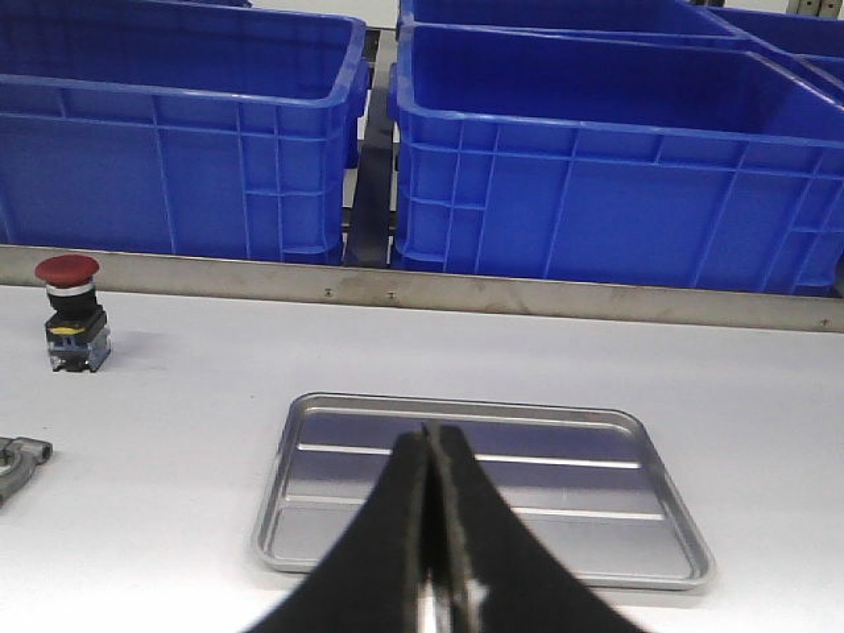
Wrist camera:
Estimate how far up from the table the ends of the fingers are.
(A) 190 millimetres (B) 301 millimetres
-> A
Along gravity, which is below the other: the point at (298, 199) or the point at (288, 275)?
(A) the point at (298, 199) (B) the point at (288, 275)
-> B
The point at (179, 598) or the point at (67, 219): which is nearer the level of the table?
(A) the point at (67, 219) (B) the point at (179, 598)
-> B
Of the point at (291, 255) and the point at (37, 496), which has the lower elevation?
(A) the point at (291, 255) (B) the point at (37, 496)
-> B
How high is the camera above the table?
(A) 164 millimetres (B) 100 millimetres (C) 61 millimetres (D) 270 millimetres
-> D
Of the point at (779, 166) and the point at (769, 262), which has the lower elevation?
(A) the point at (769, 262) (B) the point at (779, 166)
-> A
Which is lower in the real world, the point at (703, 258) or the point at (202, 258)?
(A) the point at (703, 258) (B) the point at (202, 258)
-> B
